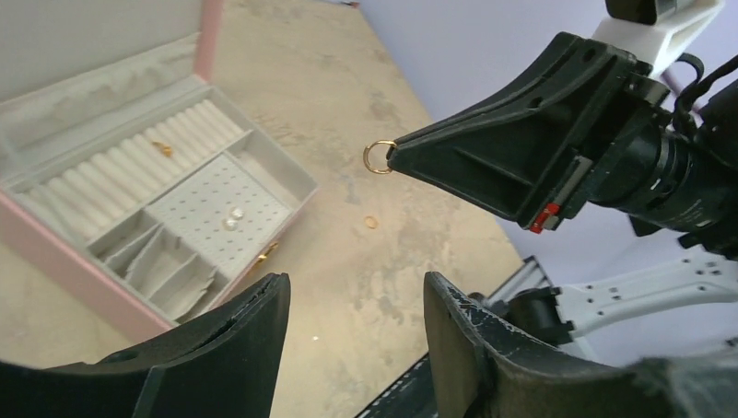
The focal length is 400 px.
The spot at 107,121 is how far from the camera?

0.355 m

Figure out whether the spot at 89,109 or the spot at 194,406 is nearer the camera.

the spot at 194,406

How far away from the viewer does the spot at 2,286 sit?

0.320 m

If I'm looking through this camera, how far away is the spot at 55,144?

0.319 m

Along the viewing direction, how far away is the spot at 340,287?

0.516 m

